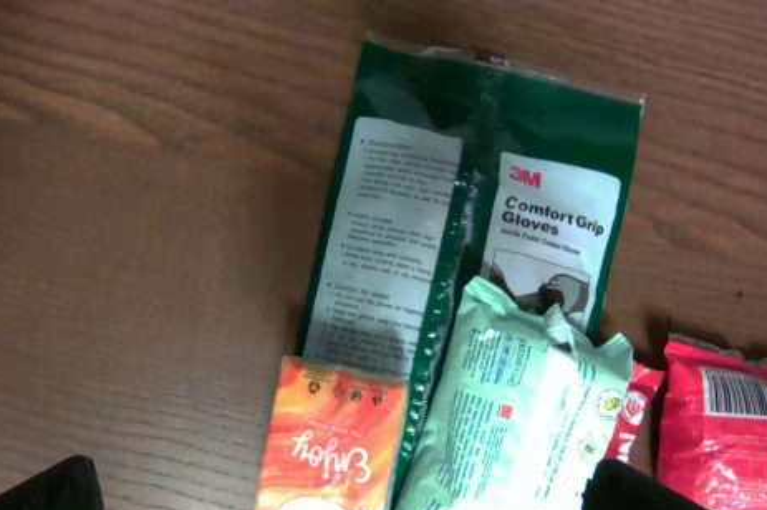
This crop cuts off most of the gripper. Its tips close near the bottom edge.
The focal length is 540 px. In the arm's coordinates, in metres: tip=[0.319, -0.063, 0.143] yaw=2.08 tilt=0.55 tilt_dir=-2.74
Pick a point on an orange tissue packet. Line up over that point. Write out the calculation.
Orange tissue packet: at (325, 485)
Where the gripper would land: (315, 413)
Error right in the picture ≈ 0.005 m
Error up in the picture ≈ -0.027 m
Picture right, in the arm's axes = (cos(yaw), sin(yaw)) = (cos(2.08), sin(2.08)) = (-0.487, 0.873)
Picture up, in the arm's axes = (-sin(yaw), cos(yaw)) = (-0.873, -0.487)
Move = error right × picture right + error up × picture up = 0.005 × (-0.487, 0.873) + (-0.027) × (-0.873, -0.487) = (0.021, 0.018) m
New position = tip + move = (0.319, -0.063) + (0.021, 0.018) = (0.340, -0.045) m
Length of the move = √(0.021² + 0.018²) = 0.028 m
Already lined up (within 0.02 m)? 0.028 ≥ 0.02, so no
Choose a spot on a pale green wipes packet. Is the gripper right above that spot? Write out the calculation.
Pale green wipes packet: at (530, 388)
Where the gripper would land: (315, 413)
Error right in the picture ≈ 0.087 m
Error up in the picture ≈ 0.010 m
Picture right, in the arm's axes = (cos(yaw), sin(yaw)) = (cos(2.08), sin(2.08)) = (-0.487, 0.873)
Picture up, in the arm's axes = (-sin(yaw), cos(yaw)) = (-0.873, -0.487)
Move = error right × picture right + error up × picture up = 0.087 × (-0.487, 0.873) + 0.010 × (-0.873, -0.487) = (-0.051, 0.071) m
New position = tip + move = (0.319, -0.063) + (-0.051, 0.071) = (0.268, 0.008) m
Length of the move = √((-0.051)² + 0.071²) = 0.087 m
Lined up (within 0.02 m)? 0.087 ≥ 0.02, so no
